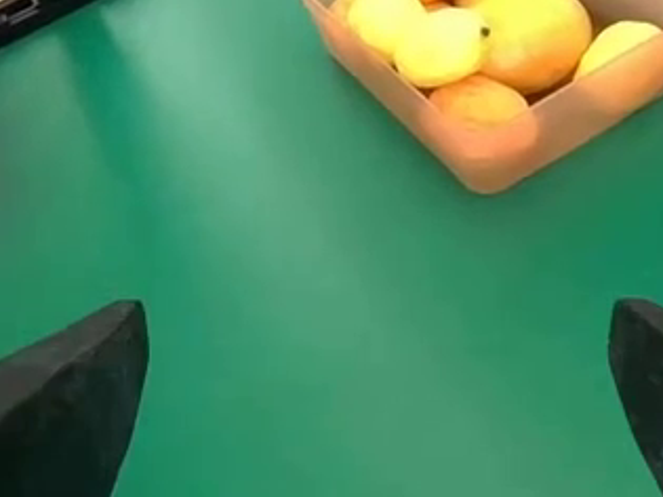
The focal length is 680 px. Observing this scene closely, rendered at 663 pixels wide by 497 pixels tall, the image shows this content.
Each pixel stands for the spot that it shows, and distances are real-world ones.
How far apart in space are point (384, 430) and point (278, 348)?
0.086 metres

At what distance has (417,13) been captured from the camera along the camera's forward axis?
466 millimetres

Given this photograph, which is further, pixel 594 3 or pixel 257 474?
pixel 594 3

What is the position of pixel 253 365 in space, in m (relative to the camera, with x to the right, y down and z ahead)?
(-0.048, 0.071, 0.421)

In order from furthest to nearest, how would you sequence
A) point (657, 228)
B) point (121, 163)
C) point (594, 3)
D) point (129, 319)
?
point (121, 163) > point (594, 3) > point (657, 228) > point (129, 319)

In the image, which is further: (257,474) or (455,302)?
(455,302)

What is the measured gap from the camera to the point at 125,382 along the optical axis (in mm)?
98

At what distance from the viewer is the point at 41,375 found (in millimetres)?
78

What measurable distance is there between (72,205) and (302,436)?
0.296m

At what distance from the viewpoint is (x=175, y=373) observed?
1.416 feet

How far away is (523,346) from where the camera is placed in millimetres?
387

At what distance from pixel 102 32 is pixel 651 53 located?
0.551 meters

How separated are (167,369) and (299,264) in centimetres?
10.8

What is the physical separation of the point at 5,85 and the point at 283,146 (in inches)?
14.27

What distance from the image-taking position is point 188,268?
48.4cm

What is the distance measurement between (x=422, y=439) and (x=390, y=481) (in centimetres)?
2.8

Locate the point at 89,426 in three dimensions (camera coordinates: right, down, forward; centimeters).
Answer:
(-3.1, 2.2, 8.7)

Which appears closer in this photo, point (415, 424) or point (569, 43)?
point (415, 424)

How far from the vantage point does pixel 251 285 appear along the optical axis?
0.460 meters

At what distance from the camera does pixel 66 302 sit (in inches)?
19.40

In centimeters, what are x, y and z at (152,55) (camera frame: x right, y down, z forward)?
(-17.8, -19.2, 67.2)

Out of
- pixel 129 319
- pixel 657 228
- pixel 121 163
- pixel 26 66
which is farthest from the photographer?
pixel 26 66

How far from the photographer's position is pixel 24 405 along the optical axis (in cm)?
7.3
